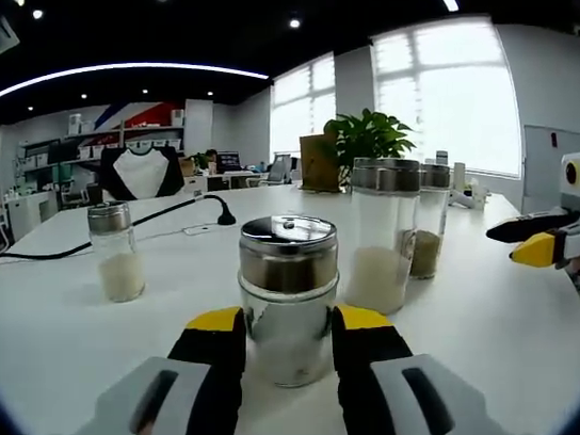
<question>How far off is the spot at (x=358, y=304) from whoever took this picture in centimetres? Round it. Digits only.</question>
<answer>16</answer>
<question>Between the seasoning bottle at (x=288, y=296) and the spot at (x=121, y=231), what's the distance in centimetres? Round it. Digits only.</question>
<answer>16</answer>
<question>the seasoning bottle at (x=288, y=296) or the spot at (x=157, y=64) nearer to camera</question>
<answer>seasoning bottle at (x=288, y=296)</answer>
